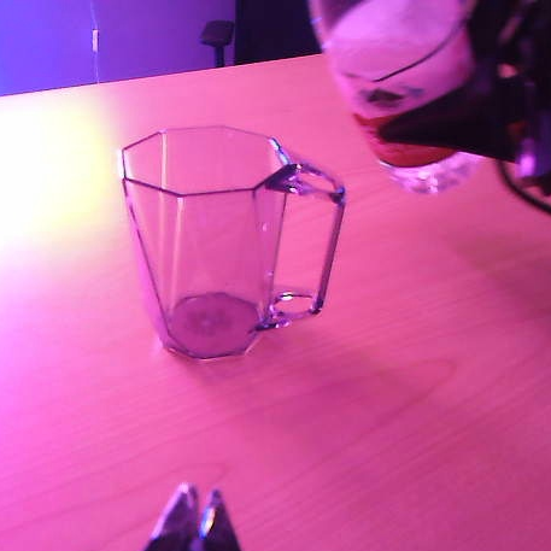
tool tip to the bottle at [398, 53] (mm):
247
